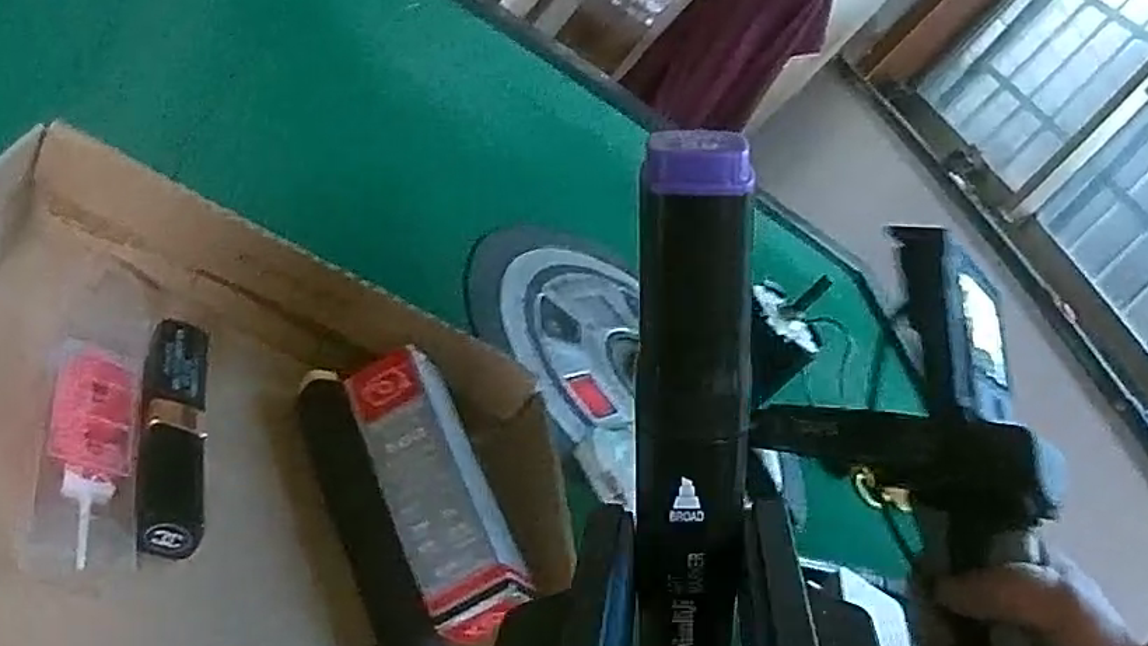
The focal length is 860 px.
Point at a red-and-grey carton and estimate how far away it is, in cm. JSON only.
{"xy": [431, 486], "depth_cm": 24.0}
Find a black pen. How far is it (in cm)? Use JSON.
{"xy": [373, 531], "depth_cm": 23.3}
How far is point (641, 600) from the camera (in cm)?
10.9
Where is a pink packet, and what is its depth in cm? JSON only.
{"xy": [93, 447], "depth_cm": 17.7}
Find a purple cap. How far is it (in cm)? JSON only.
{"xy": [699, 168], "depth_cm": 9.2}
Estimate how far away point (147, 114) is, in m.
0.292
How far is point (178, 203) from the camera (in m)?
0.230
